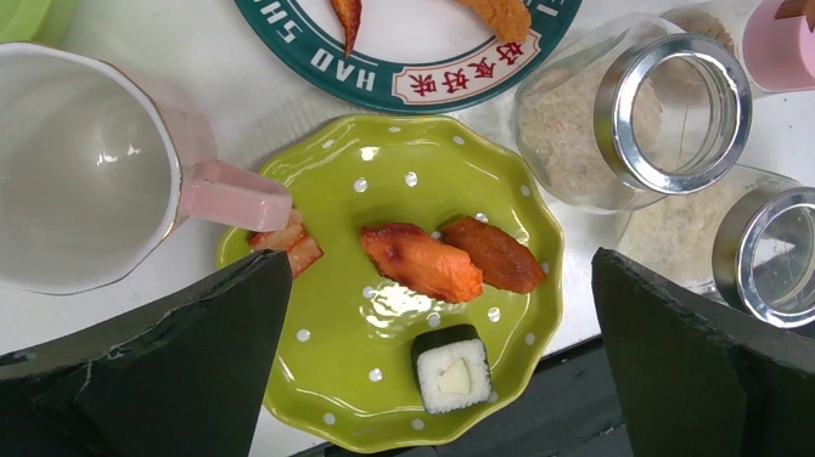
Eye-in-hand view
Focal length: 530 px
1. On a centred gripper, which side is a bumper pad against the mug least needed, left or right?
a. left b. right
b
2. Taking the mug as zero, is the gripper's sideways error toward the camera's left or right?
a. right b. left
a
